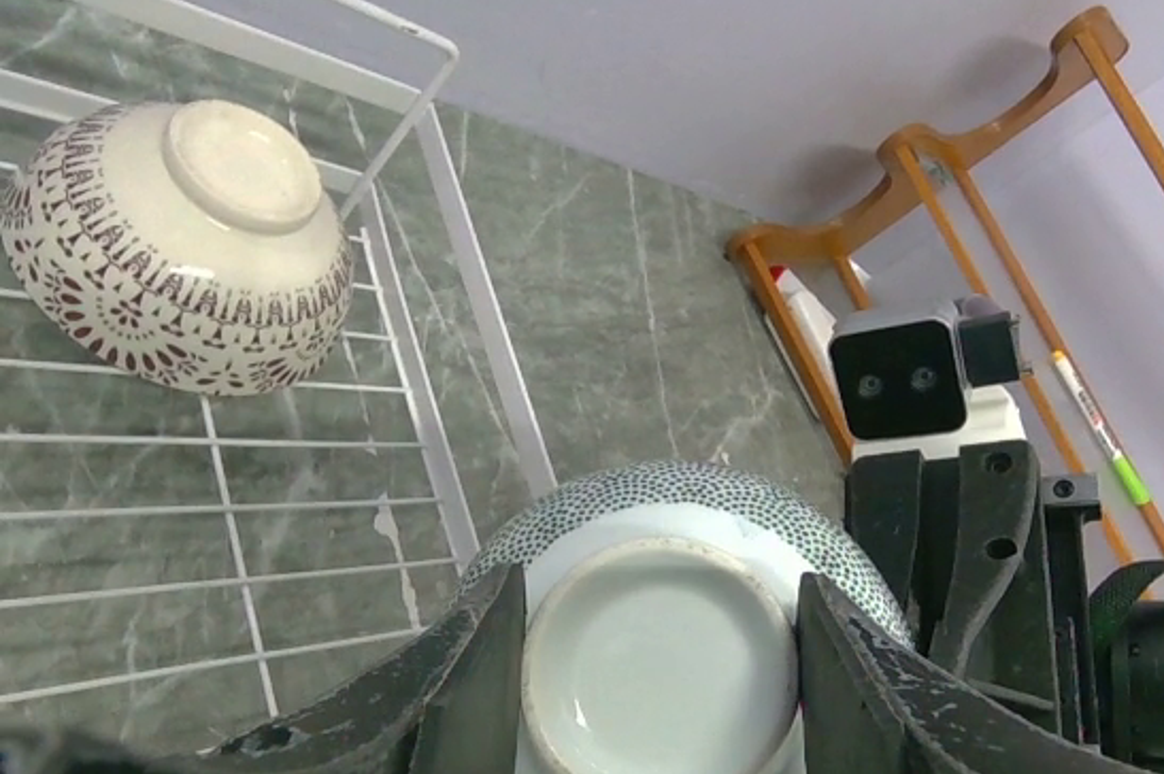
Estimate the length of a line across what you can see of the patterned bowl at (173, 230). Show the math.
Physical span ≈ 9.1 cm
Edges: (175, 105), (175, 388)
Span in the image = 388 − 105 = 283 px
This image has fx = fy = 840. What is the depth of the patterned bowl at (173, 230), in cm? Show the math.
Depth = focal length × physical span ÷ span in the image = 840 × 9.1 ÷ 283 = 27.0 cm
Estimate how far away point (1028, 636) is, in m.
0.22
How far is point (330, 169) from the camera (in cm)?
36.7
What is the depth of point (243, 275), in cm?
27.4
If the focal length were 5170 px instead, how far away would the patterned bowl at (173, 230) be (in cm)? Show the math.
Depth = focal length × physical span ÷ span in the image = 5170 × 9.1 ÷ 283 = 166.2 cm
